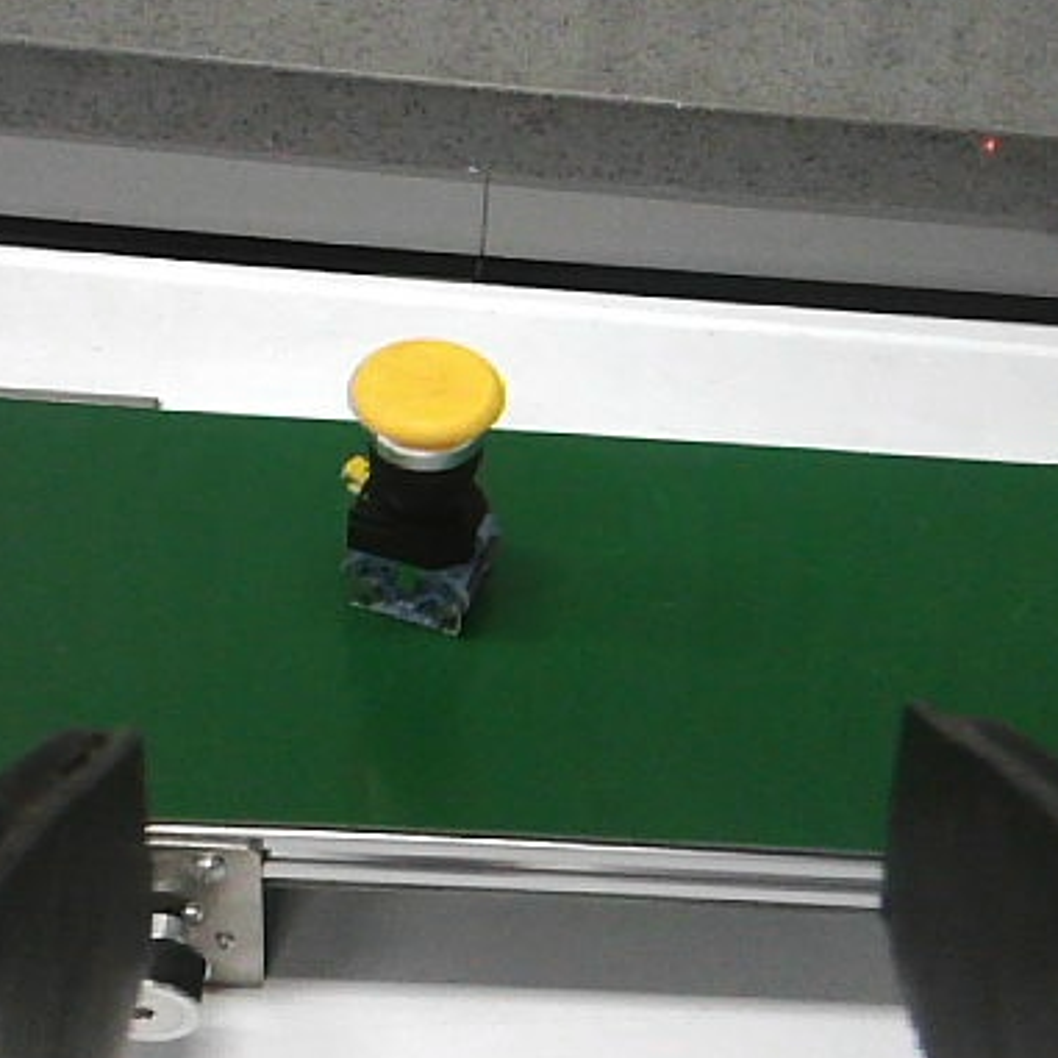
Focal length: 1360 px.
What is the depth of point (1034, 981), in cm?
9.0
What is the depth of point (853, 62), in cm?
57.7
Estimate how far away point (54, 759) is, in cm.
10.0
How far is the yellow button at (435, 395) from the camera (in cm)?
32.9
